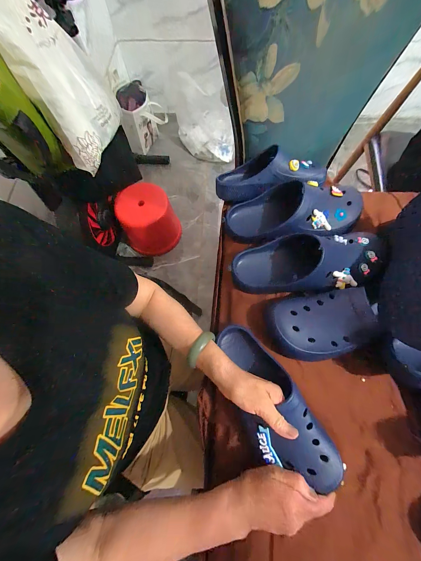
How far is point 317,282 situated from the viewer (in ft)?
1.306

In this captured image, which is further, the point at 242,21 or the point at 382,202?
the point at 382,202

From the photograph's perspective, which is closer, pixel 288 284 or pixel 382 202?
pixel 288 284

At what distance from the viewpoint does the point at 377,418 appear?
1.174 ft

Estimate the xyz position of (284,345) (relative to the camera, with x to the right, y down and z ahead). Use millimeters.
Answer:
(133, 116, 378)

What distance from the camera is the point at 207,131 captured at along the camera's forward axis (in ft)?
4.325

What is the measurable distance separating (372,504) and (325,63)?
76.8 cm

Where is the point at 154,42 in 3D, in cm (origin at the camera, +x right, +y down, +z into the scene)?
(-32.9, -140.1, 124.3)

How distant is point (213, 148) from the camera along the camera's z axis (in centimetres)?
140.8

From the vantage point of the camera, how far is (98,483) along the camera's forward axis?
0.777ft

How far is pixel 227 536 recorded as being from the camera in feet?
0.912

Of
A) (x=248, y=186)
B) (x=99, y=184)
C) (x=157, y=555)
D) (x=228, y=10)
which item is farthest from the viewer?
(x=99, y=184)

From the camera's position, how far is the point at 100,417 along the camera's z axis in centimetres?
24.8

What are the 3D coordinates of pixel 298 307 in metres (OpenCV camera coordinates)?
(0.158, 0.048, 0.378)

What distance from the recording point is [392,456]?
0.337 metres

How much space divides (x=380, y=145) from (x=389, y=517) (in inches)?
47.45

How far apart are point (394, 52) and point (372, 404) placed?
0.687 meters

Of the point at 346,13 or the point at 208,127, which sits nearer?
the point at 346,13

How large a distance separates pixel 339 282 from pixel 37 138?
0.580 meters

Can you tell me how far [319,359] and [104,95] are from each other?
28.38 inches

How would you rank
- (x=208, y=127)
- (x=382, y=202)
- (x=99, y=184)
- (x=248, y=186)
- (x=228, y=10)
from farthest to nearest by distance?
(x=208, y=127), (x=99, y=184), (x=382, y=202), (x=248, y=186), (x=228, y=10)

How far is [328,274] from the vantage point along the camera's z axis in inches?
15.12

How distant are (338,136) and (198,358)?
2.122ft
